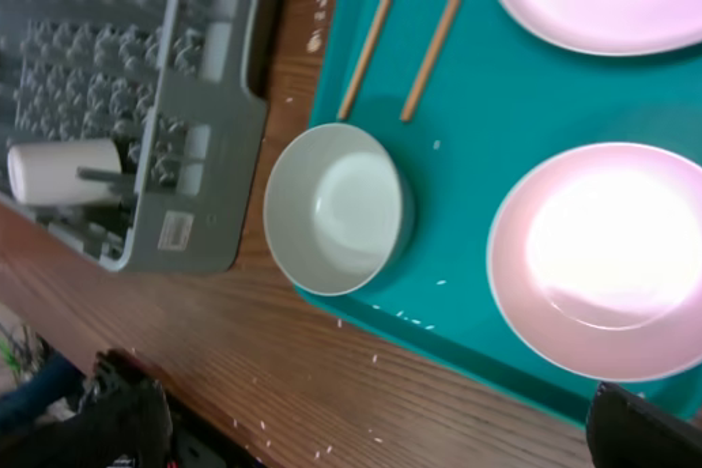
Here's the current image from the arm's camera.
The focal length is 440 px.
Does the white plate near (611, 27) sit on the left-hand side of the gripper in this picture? No.
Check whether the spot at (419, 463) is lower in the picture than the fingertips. Yes.
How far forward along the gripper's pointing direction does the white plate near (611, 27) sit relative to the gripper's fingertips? Around 0.21 meters.
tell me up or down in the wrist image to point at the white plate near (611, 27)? Up.
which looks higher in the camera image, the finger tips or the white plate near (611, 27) The white plate near (611, 27).
